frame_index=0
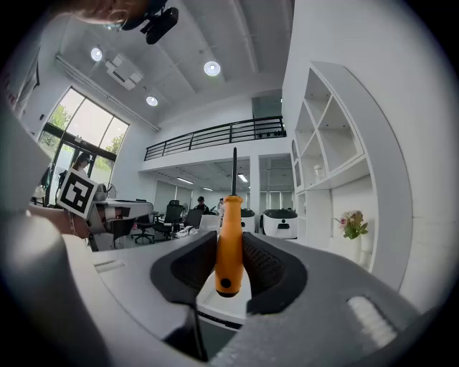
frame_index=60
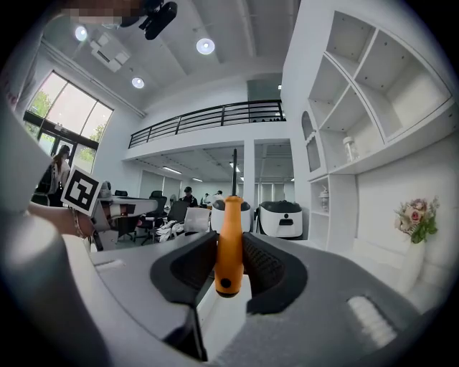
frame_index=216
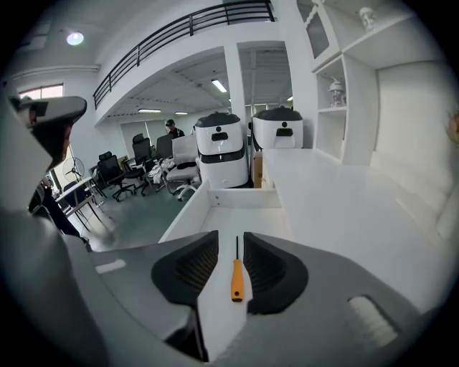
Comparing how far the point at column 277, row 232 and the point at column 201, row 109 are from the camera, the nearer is the point at column 277, row 232.
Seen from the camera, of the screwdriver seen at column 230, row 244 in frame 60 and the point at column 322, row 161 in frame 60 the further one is the point at column 322, row 161 in frame 60.
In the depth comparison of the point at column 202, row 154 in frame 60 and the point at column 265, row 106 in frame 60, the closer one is the point at column 265, row 106 in frame 60.
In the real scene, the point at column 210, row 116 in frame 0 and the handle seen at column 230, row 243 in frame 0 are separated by 4.34 m, point to point.
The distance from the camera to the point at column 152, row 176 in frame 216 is 1.46 m.
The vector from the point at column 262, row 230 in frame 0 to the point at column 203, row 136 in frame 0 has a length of 3.28 m.
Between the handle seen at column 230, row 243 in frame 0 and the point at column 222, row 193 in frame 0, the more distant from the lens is the point at column 222, row 193 in frame 0.
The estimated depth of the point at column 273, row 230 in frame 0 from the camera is 1.37 m.
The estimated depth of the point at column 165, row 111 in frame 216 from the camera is 4.05 m.
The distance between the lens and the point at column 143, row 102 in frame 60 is 3.75 m.
